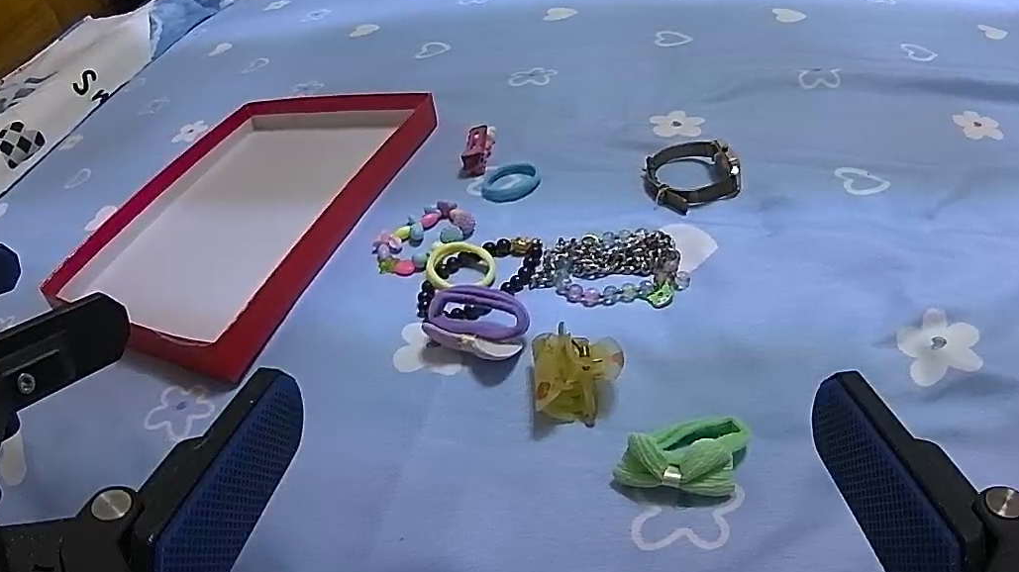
Trimming the image upward from its lower edge, which of the watch or the yellow flower clip is the last to be trimmed off?
The watch.
If a portrait-mode effect kept the foreground crisp and blurred the background, which of the watch or the yellow flower clip would end up blurrier?
The watch.
Pushing the watch from its left side in the image, would it travel toward the middle or the edge of the photo?
The edge.
Suppose both were swapped for identical balls at the same spots. Which ball would appear larger, the watch or the yellow flower clip?
The yellow flower clip.
